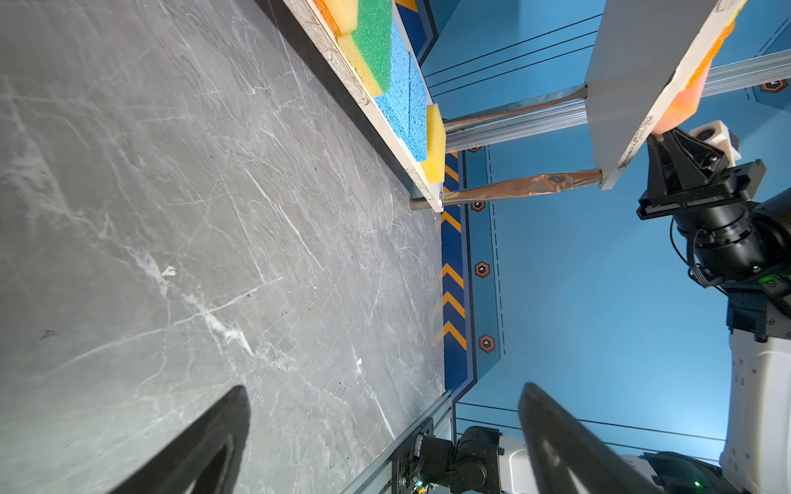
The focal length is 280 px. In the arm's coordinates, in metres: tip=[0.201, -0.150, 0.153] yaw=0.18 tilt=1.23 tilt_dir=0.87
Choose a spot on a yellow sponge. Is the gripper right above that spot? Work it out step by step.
Yellow sponge: at (435, 163)
Where the gripper would land: (141, 363)
Error right in the picture ≈ 0.317 m
Error up in the picture ≈ 0.227 m
Picture right, in the arm's axes = (cos(yaw), sin(yaw)) = (cos(0.18), sin(0.18)) = (0.984, 0.179)
Picture up, in the arm's axes = (-sin(yaw), cos(yaw)) = (-0.179, 0.984)
Move = error right * picture right + error up * picture up = 0.317 * (0.984, 0.179) + 0.227 * (-0.179, 0.984) = (0.271, 0.280) m
New position = tip + move = (0.201, -0.150) + (0.271, 0.280) = (0.472, 0.130) m
Distance to move = sqrt(0.271^2 + 0.280^2) = 0.390 m
Lined up (within 0.02 m)? 0.390 >= 0.02, so no
